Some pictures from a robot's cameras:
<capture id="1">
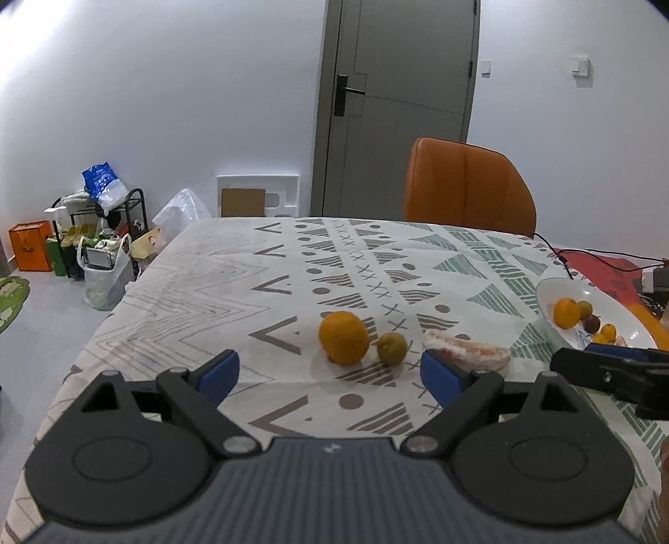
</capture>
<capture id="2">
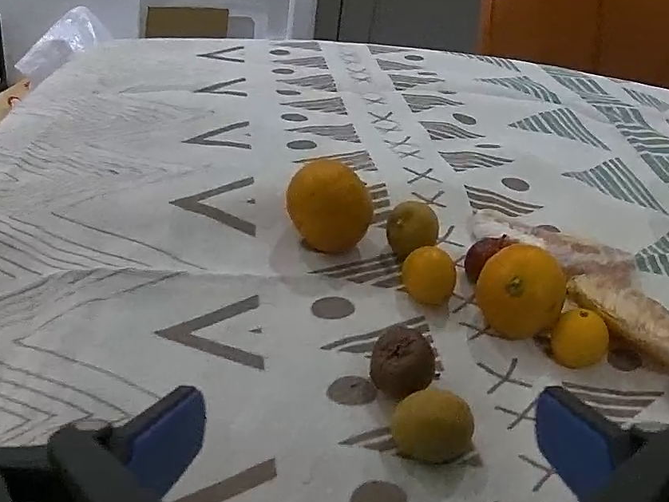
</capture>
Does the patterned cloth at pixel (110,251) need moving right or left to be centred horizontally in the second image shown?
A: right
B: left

A

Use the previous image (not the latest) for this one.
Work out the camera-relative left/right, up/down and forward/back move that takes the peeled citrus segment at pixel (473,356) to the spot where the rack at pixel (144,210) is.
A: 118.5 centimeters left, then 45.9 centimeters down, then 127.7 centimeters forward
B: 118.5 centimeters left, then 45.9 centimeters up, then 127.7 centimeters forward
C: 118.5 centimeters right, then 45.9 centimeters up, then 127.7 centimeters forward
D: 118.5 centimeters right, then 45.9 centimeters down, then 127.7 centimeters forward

B

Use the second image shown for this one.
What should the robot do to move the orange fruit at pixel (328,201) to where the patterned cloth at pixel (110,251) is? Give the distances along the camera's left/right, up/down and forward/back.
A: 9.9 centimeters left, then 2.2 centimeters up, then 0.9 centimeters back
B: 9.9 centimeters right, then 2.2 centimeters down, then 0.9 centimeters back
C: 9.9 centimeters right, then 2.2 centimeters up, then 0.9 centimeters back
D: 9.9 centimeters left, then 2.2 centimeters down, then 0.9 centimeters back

D

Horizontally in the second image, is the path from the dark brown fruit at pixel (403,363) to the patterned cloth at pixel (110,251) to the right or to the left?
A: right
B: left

B

